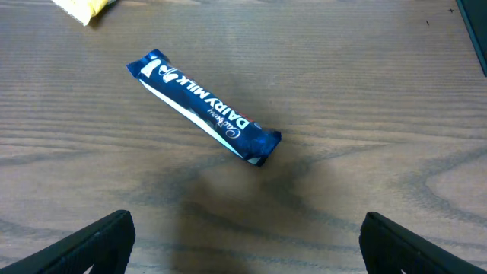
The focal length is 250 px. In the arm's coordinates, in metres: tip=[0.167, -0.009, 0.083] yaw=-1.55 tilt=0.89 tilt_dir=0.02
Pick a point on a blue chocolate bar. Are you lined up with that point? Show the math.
Blue chocolate bar: at (253, 141)
Where the gripper would land if lowered vertically: (243, 237)
Offset right in the image ~ 0.006 m
Offset up in the image ~ 0.068 m
Image right, in the arm's axes = (cos(yaw), sin(yaw)) = (cos(-1.55), sin(-1.55)) = (0.021, -1.000)
Image up, in the arm's axes = (-sin(yaw), cos(yaw)) = (1.000, 0.021)
Move = offset right * image right + offset up * image up = 0.006 * (0.021, -1.000) + 0.068 * (1.000, 0.021) = (0.068, -0.005) m
Goal = tip + move = (0.167, -0.009) + (0.068, -0.005) = (0.235, -0.014) m
Distance to move = sqrt(0.068**2 + (-0.005)**2) = 0.068 m
Lined up (within 0.02 m)? 0.068 >= 0.02, so no
